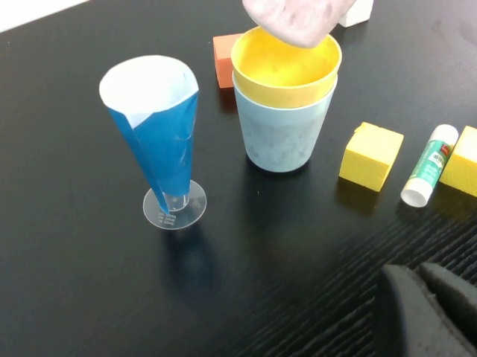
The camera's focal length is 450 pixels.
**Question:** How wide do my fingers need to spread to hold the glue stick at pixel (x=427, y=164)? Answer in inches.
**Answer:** I'd estimate 0.8 in.

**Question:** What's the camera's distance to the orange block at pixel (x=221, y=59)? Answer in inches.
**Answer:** Depth: 17.2 in.

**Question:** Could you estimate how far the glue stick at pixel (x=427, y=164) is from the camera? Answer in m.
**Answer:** I'd estimate 0.369 m.

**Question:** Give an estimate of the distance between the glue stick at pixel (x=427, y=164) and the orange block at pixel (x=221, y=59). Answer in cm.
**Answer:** 20.9 cm

